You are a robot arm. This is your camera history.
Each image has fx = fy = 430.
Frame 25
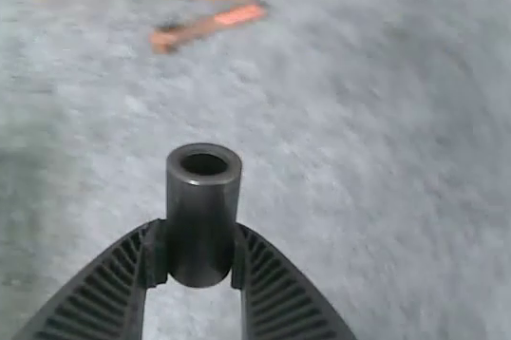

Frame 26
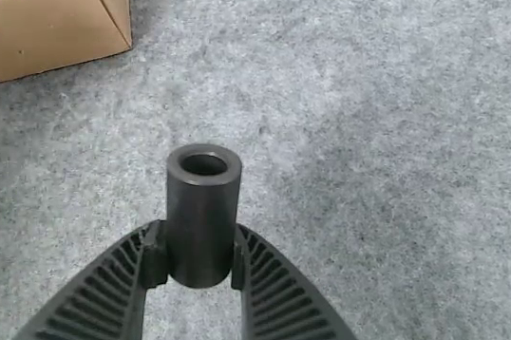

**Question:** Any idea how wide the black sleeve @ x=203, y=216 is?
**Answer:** approximately 1.9 cm

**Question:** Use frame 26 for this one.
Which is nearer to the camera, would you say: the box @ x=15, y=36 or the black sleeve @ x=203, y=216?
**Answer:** the black sleeve

